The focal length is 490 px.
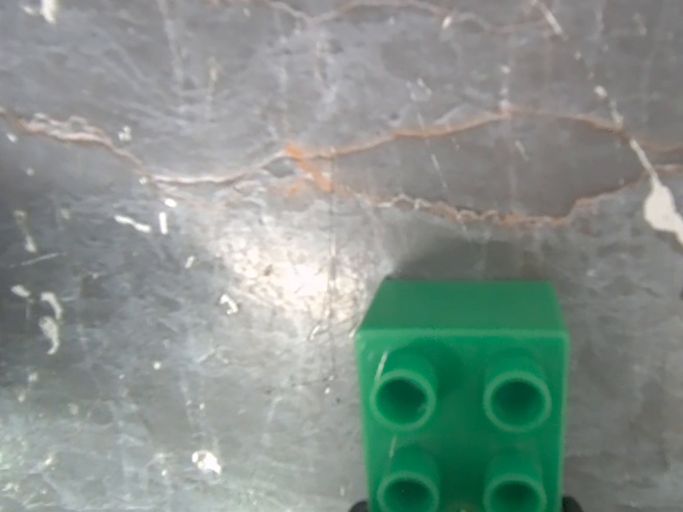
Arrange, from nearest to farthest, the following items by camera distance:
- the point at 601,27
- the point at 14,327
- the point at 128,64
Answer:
the point at 601,27 < the point at 128,64 < the point at 14,327

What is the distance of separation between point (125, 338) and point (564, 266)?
8.6 centimetres

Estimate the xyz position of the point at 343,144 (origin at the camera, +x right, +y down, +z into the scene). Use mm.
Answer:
(1, -18, 85)

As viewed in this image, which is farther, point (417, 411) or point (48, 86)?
point (48, 86)

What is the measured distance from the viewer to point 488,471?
0.074 m

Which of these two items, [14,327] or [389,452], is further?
[14,327]

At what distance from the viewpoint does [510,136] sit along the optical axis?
0.077 meters

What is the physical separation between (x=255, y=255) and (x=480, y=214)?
0.137 ft

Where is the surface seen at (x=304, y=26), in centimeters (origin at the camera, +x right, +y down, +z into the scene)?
(-0.5, -3.4, 8.1)

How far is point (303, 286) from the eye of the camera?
9.6 cm

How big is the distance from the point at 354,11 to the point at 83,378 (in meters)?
0.087

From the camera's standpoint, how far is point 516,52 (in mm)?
73

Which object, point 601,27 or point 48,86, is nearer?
point 601,27

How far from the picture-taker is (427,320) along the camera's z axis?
0.075m

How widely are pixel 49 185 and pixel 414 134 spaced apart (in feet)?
0.218

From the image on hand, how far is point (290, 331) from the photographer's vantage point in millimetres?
99

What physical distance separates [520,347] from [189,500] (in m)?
0.085

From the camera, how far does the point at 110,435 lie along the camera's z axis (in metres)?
0.119

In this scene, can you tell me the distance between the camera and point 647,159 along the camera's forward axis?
0.071 meters

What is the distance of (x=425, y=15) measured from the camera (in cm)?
7.5

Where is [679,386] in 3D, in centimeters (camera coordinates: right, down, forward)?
(6.4, 2.3, 8.1)

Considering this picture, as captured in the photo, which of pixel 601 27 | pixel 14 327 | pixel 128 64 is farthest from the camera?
pixel 14 327

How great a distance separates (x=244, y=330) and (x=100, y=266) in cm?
2.8
